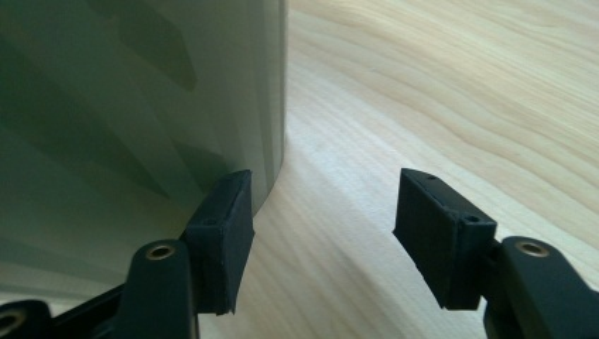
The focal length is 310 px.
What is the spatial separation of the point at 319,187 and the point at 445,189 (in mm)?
72

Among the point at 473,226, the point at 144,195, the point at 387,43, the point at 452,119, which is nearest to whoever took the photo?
the point at 473,226

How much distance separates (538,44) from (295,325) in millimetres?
224

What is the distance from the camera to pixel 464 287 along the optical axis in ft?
0.237

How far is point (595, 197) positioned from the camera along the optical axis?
13.9cm

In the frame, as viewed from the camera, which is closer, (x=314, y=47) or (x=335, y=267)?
(x=335, y=267)

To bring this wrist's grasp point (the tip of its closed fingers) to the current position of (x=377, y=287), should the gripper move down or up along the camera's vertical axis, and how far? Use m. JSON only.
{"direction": "down", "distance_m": 0.041}

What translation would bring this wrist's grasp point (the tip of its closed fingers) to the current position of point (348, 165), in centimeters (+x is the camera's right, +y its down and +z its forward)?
(1.6, -0.8, 4.2)

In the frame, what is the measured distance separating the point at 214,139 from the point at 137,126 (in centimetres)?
2.4

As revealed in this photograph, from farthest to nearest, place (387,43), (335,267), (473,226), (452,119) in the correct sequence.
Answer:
(387,43) → (452,119) → (335,267) → (473,226)

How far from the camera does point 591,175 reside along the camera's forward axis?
144 mm

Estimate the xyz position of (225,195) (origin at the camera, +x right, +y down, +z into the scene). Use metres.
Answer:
(-0.019, 0.007, 0.081)

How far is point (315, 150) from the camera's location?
6.29 inches

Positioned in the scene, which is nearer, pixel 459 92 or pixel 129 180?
pixel 129 180

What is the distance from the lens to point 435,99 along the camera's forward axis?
0.175 meters

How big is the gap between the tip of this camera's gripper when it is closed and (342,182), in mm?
38

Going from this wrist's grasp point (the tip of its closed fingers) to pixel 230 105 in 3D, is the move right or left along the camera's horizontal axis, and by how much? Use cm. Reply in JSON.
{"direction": "left", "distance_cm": 2.9}

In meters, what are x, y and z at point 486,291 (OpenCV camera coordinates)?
(0.042, 0.028, 0.068)

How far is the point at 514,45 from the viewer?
0.645ft

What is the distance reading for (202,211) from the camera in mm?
73

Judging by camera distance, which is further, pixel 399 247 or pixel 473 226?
pixel 399 247

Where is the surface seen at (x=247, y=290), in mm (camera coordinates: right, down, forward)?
(-21, 49, 125)

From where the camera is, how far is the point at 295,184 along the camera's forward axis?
0.150 metres

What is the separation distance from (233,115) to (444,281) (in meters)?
0.073

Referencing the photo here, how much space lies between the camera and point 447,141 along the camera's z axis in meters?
0.159

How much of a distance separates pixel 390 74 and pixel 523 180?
0.301 feet

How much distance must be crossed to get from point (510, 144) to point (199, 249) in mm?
160
